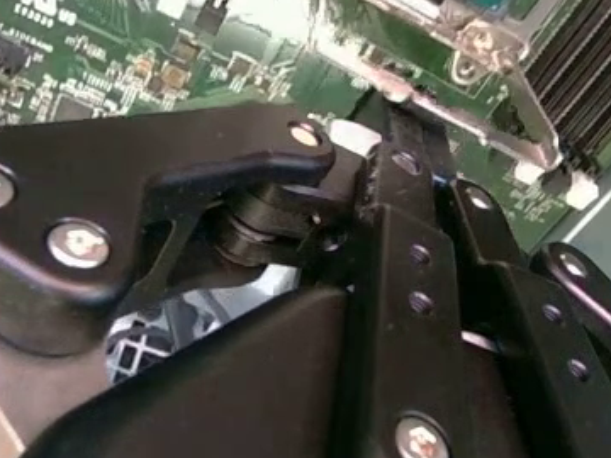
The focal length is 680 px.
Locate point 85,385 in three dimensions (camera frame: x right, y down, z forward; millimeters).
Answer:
(-22, 15, 71)

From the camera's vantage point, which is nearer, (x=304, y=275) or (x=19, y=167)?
(x=19, y=167)

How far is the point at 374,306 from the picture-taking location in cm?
8.0

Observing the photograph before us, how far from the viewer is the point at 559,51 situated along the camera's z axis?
19.0cm

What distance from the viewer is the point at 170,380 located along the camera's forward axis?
2.65 inches

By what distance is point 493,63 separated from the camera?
0.192m

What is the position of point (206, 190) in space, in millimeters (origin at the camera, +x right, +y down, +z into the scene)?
(-14, -6, 97)

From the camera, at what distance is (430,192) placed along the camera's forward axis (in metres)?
0.125

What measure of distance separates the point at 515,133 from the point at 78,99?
13.7 centimetres

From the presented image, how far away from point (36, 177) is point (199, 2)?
0.377ft

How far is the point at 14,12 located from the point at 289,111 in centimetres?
11.9

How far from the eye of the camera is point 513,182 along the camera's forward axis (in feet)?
0.735

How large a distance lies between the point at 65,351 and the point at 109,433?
0.015m

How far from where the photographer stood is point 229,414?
67mm

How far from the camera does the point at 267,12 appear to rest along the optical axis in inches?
7.49

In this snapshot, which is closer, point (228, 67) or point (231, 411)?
point (231, 411)

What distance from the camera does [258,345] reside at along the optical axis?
76 millimetres

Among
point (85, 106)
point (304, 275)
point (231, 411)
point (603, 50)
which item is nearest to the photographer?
point (231, 411)

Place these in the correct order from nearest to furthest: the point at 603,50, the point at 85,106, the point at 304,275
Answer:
the point at 304,275 → the point at 603,50 → the point at 85,106

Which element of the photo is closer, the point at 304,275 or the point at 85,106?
the point at 304,275

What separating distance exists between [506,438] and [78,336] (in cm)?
4.9

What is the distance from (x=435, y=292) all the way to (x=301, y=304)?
0.057 feet

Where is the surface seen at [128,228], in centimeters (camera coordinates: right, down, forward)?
(-2.0, 0.0, 7.7)
